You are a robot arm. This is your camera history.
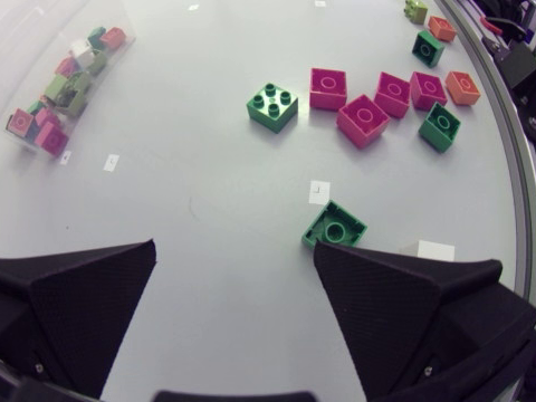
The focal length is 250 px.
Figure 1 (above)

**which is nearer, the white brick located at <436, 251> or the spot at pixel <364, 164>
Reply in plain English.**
I'd say the white brick located at <436, 251>.

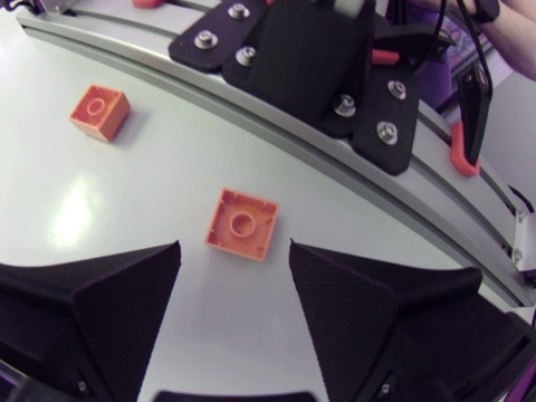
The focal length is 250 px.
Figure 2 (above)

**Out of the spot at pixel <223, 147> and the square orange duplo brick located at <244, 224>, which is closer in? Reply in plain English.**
It looks like the square orange duplo brick located at <244, 224> is nearer.

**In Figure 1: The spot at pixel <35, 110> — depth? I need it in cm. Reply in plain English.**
Its depth is about 17.2 centimetres.

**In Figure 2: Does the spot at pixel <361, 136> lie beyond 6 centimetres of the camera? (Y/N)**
Y.

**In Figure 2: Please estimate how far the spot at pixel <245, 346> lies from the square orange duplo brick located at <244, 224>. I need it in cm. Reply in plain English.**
I get 7.5 centimetres.

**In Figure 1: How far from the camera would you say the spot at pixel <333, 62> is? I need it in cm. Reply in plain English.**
Approximately 23.1 centimetres.

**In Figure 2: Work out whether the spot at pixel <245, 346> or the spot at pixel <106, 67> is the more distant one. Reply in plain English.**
The spot at pixel <106, 67> is the more distant one.

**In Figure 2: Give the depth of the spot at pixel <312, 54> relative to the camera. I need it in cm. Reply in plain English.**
Estimated at 9.7 centimetres.

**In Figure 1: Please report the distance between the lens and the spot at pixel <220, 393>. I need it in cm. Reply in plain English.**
The spot at pixel <220, 393> sits about 14.6 centimetres away.

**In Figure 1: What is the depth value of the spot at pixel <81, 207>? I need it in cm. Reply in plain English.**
Depth: 20.4 centimetres.

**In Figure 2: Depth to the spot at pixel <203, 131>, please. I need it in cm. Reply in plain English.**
16.2 centimetres or so.

